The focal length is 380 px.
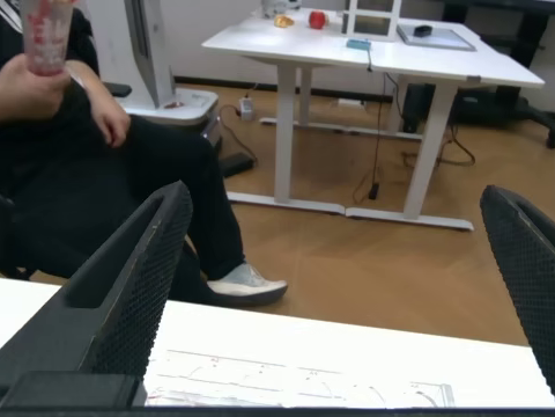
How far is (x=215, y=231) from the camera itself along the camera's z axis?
1181 millimetres

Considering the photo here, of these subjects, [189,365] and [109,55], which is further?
[109,55]

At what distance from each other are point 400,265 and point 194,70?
8.140 ft

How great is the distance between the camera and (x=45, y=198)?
2.416ft

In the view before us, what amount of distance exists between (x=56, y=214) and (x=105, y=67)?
4.520 feet

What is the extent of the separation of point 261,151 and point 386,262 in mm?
1086

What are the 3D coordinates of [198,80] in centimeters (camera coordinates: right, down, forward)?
(-65.1, -106.5, 319.7)

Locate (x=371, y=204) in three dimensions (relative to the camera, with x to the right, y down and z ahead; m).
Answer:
(0.462, -0.020, 1.801)

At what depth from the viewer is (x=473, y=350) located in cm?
35.6

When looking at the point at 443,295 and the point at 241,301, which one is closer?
the point at 241,301

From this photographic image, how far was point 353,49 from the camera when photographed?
1.401m

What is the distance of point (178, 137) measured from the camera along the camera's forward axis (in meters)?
1.104

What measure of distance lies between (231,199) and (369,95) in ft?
5.882

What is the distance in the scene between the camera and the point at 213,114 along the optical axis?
214.6cm

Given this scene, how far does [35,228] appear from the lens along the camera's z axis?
0.716m

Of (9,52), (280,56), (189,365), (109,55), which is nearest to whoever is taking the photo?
(189,365)

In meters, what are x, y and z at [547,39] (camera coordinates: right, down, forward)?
(1.948, -1.216, 2.543)

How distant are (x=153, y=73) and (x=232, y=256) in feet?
3.757

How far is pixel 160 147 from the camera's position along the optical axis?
1.053 m

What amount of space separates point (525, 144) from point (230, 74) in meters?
2.295

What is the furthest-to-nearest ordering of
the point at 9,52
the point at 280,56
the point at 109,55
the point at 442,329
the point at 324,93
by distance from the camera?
the point at 324,93
the point at 109,55
the point at 280,56
the point at 442,329
the point at 9,52

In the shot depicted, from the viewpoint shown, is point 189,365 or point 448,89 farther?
point 448,89

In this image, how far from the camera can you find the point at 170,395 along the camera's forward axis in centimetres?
26.0
